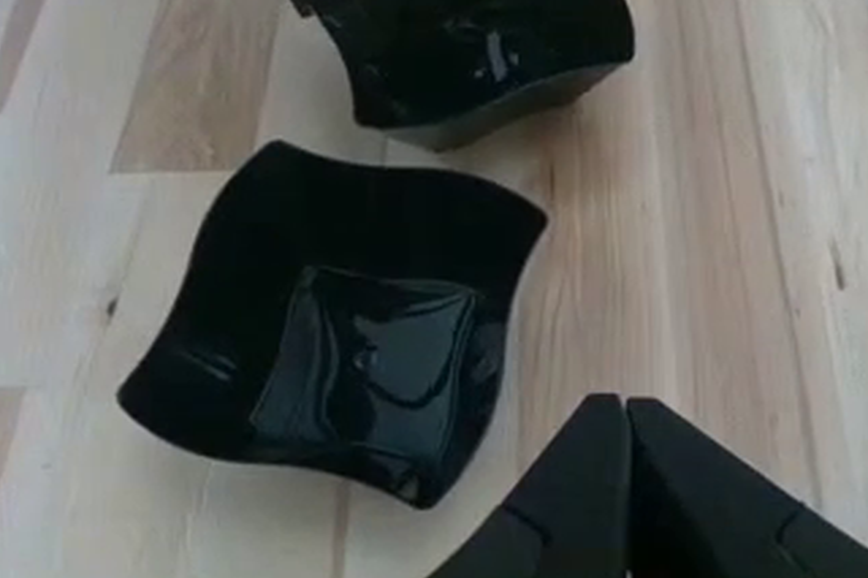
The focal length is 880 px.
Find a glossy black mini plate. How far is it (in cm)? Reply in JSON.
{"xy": [318, 367], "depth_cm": 24.9}
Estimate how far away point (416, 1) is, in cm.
30.3
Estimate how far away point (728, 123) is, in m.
0.288
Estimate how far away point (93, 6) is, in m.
0.322
